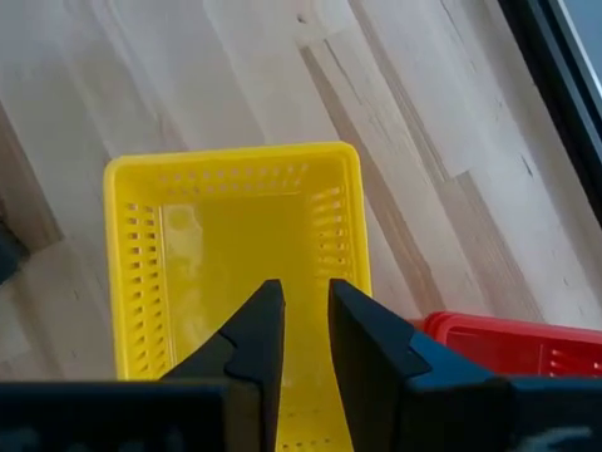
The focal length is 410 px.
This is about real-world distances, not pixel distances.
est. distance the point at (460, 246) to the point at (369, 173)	7.6 centimeters
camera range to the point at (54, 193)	22.6 centimeters
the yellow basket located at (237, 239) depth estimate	24.4 centimeters
